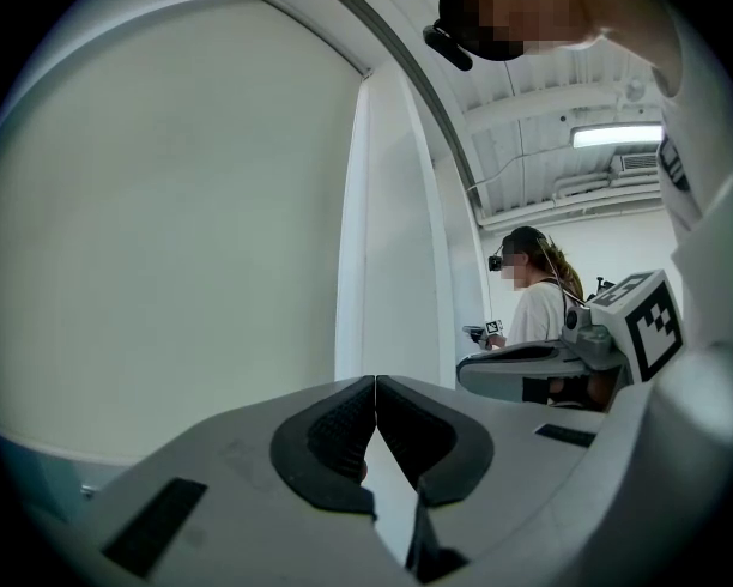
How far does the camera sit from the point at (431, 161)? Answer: About 113.7 centimeters.
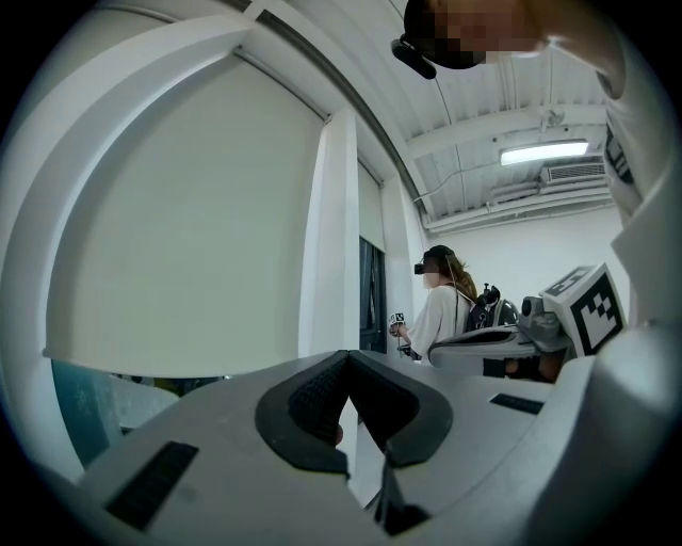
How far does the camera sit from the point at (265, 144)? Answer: About 50.2 centimeters.
